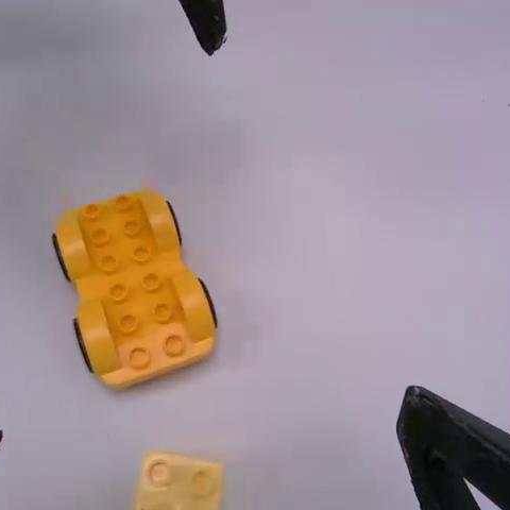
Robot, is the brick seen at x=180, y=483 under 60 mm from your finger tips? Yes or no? No.
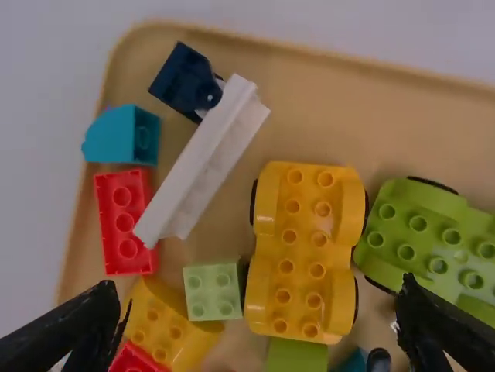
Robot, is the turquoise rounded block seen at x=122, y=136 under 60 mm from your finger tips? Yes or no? No.
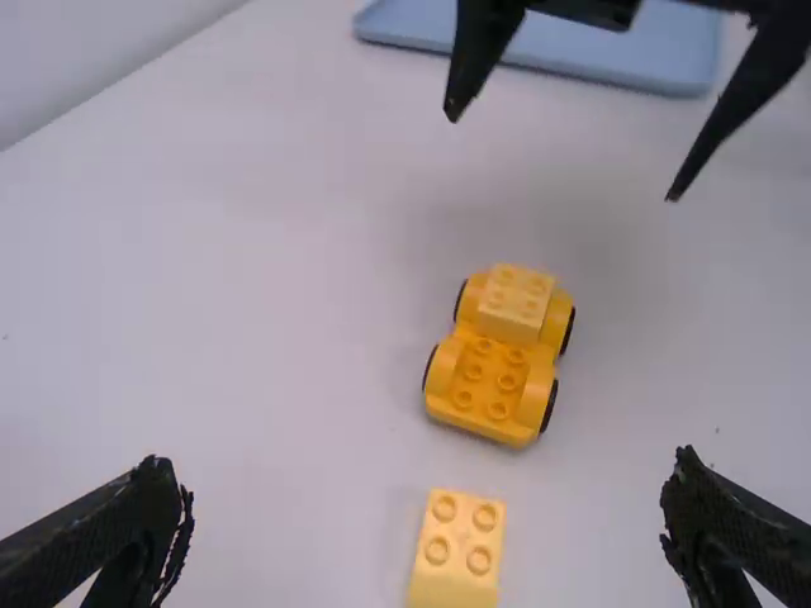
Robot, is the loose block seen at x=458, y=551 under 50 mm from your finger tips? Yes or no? No.
